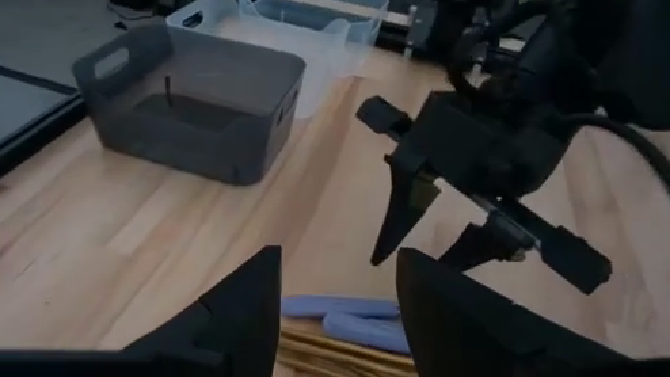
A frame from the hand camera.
Going straight from the dark bin at (x=194, y=102) to the spot at pixel (x=129, y=233) covers 8 inches.
Going straight from the spot at pixel (x=257, y=262) to the spot at pixel (x=128, y=156) covers 15 inches.
Going straight from the spot at pixel (x=478, y=109) to the spot at pixel (x=399, y=103) covers 14 inches.
Going straight from the spot at pixel (x=316, y=225) to the spot at pixel (x=68, y=16) covers 117 inches.
The estimated depth of the dark bin at (x=194, y=102) from the camera is 20 inches.
The spot at pixel (x=128, y=156) appears at a camera distance of 17 inches.
